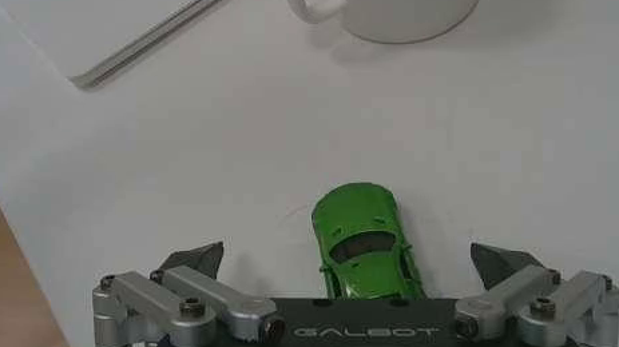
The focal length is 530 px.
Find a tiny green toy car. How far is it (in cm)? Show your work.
Position in the image: (365, 252)
Opposite edges: (321, 257), (403, 235)
Span in pixels = √((403 − 321)² + (257 − 235)²) = 85 px
Actual span ≈ 3.4 cm
Depth = focal length × actual span / span in pixels = 530 × 3.4 / 85 = 21.2 cm
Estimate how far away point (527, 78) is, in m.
0.28
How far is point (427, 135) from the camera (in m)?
0.27
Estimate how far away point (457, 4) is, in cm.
29.9
